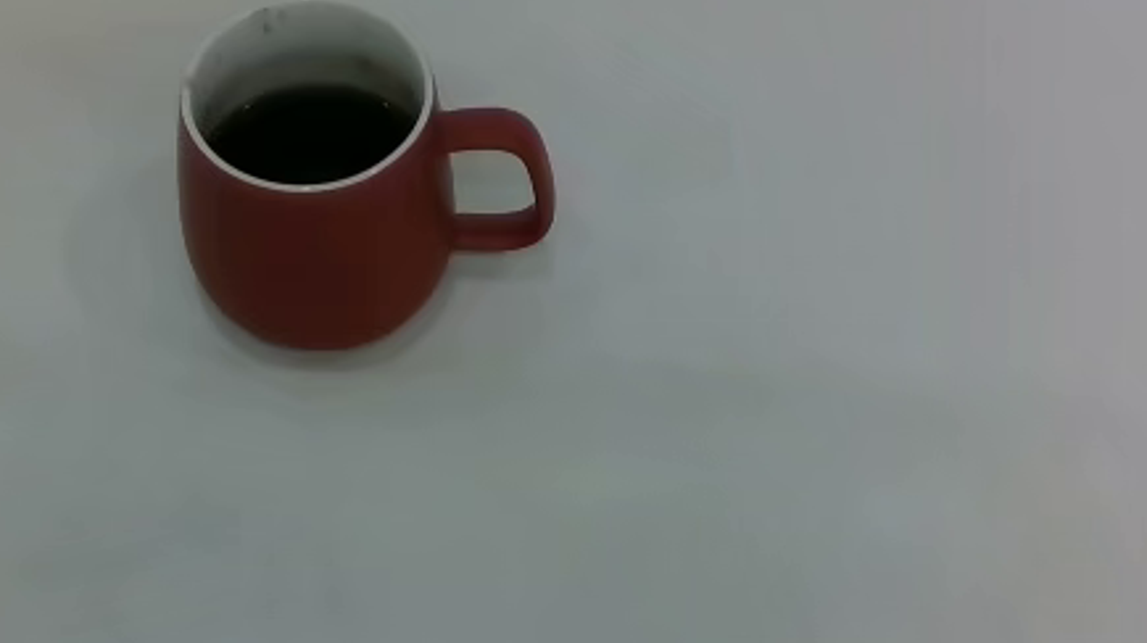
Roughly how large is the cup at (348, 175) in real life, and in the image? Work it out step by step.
Physical size ≈ 11.0 cm
Opposite edges: (251, 17), (425, 299)
Size in the image = √((425 − 251)² + (299 − 17)²) = 331 px
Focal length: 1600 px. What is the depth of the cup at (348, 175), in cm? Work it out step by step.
Depth = focal length × physical size ÷ size in the image = 1600 × 11.0 ÷ 331 = 53.2 cm
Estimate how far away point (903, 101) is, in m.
0.63
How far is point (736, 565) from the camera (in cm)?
53.0
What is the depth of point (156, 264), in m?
0.59
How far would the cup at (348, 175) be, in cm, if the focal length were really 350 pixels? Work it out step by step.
Depth = focal length × physical size ÷ size in the image = 350 × 11.0 ÷ 331 = 11.6 cm
